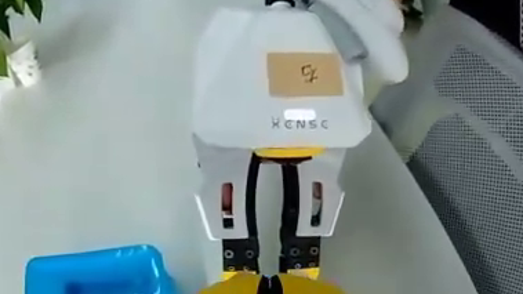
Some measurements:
How long is the tan sticker at column 304, row 75 in actual size in m? Reply in plain English.
The maximum extent of the tan sticker at column 304, row 75 is roughly 0.025 m.
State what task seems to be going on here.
A gripper is poised over a table, but it's not clear what it is about to do.
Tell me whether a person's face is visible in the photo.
No, there isn't one.
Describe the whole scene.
A white gripper with black and yellow parts reaches over a pale tabletop, with a tan patch bearing a handwritten mark on its body. A bright blue object sits at the lower left, and green leaves with a white pot are at the upper left. A grey mesh chair is on the right beyond the table's edge.
Depth reading at the tan sticker at column 304, row 75 in m? Reply in plain English.
The estimated depth of the tan sticker at column 304, row 75 from the camera is 0.096 m.
